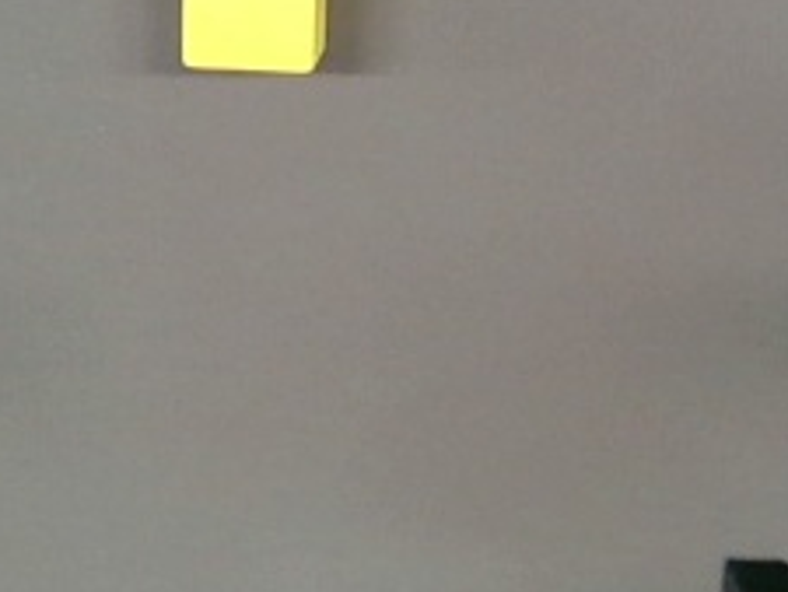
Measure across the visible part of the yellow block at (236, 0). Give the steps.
True size: about 5.4 cm
Edges: (183, 0), (327, 0)
Size in pixels = 327 - 183 = 144 px
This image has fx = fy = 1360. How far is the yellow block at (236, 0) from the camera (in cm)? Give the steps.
Distance = focal length * true size / size in pixels = 1360 * 5.4 / 144 = 51.0 cm
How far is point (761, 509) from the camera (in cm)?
60.3
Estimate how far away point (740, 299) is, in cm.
58.3
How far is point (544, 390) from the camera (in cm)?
59.4
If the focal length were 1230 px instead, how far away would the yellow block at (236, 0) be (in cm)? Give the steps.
Distance = focal length * true size / size in pixels = 1230 * 5.4 / 144 = 46.1 cm
